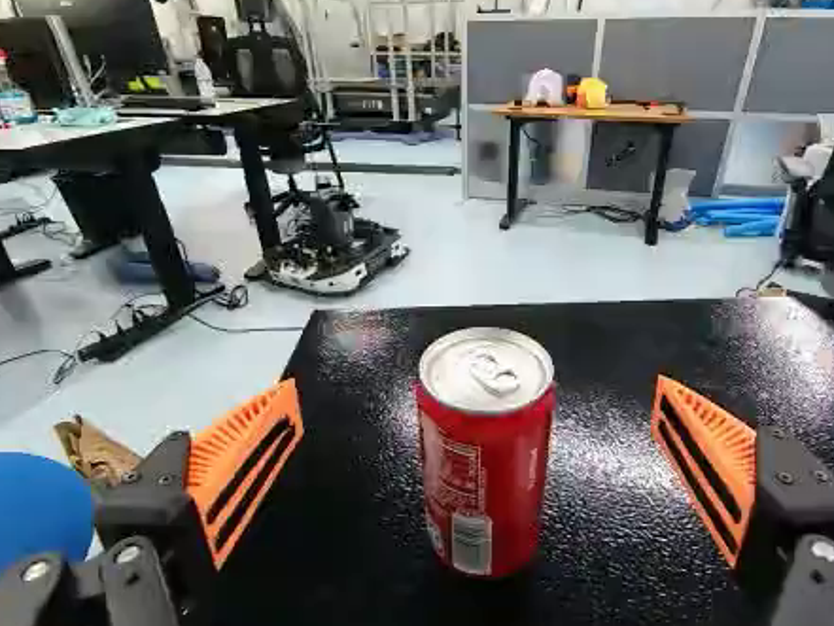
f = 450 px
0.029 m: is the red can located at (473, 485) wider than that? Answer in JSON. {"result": true}
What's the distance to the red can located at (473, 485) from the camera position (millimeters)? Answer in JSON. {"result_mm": 181}
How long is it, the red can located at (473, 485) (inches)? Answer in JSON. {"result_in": 4.4}
